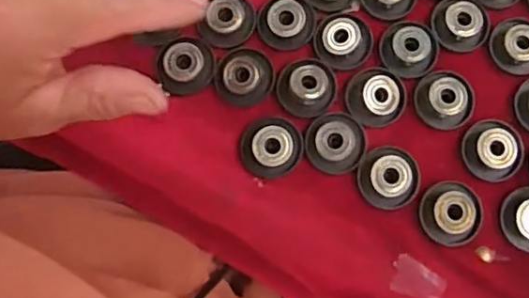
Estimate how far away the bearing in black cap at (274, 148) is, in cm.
33.0
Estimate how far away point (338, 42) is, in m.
0.339
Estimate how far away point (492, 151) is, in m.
0.326
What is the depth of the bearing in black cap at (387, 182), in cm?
32.9
